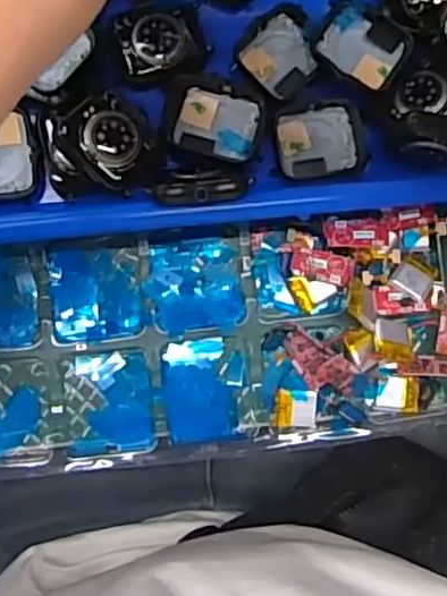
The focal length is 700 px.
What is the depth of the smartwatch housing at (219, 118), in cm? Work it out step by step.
Endpoints: (163, 118), (265, 118)
Physical size: about 4.7 cm
Apparent size = 265 - 163 = 102 px
Distance = focal length * physical size / apparent size = 700 * 4.7 / 102 = 32.3 cm
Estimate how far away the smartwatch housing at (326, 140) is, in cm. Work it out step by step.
Endpoints: (274, 139), (363, 139)
Physical size: about 4.2 cm
Apparent size = 363 - 274 = 89 px
Distance = focal length * physical size / apparent size = 700 * 4.2 / 89 = 33.0 cm
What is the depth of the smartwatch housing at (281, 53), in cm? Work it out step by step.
Endpoints: (247, 73), (306, 14)
Physical size: about 4.0 cm
Apparent size = sqrt((306 - 247)^2 + (73 - 14)^2) = 83 px
Distance = focal length * physical size / apparent size = 700 * 4.0 / 83 = 33.7 cm
